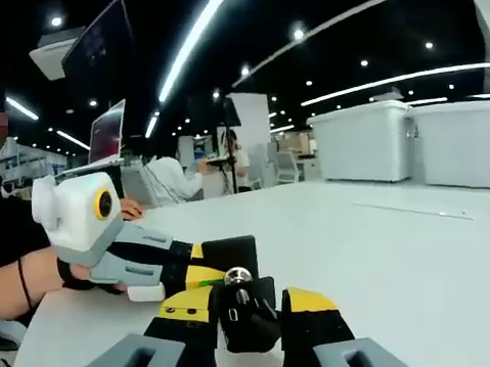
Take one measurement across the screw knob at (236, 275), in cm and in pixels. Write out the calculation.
Real span ≈ 2.0 cm
Endpoints: (224, 277), (250, 273)
Span in pixels = √((250 - 224)² + (277 - 273)²) = 26 px
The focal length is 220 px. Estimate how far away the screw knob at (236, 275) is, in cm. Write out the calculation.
Distance = focal length · real span / span in pixels = 220 · 2.0 / 26 = 16.9 cm
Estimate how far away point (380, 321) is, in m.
0.113
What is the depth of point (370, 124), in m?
0.649
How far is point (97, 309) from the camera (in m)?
0.142
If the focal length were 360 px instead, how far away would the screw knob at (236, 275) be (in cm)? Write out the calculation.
Distance = focal length · real span / span in pixels = 360 · 2.0 / 26 = 27.7 cm
